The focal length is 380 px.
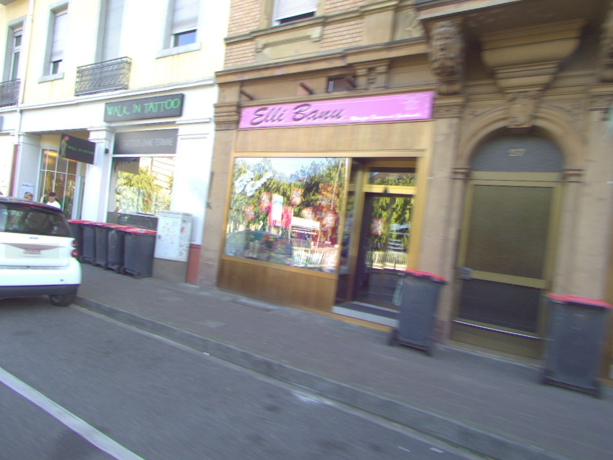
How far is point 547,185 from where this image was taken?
564 cm

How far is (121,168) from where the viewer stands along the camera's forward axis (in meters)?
10.8

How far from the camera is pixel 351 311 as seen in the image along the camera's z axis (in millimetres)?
6527

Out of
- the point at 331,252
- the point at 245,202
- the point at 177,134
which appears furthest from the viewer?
the point at 177,134

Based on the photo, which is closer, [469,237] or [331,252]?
[469,237]

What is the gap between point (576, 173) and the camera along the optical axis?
17.0 ft

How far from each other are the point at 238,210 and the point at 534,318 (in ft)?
18.7

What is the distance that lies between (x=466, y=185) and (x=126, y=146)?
8863mm

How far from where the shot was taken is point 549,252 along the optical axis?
554 cm

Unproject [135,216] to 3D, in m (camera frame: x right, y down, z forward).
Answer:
(-5.15, -0.39, 11.10)

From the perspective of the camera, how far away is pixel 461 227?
6.02 metres

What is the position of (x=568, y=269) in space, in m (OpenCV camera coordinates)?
(3.46, 0.51, 5.20)

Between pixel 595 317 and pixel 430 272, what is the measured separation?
2037mm

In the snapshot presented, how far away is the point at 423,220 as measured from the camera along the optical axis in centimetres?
602

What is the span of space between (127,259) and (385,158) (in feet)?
19.2

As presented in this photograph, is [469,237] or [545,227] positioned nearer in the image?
[545,227]

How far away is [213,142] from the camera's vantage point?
8304 mm

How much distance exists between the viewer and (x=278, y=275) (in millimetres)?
7177

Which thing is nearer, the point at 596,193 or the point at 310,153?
the point at 596,193

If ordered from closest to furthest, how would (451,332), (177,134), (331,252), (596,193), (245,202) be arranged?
(596,193)
(451,332)
(331,252)
(245,202)
(177,134)

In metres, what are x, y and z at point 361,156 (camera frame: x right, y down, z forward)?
(0.93, -1.21, 6.58)

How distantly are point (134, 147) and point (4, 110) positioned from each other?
7089mm

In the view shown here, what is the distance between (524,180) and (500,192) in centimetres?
34
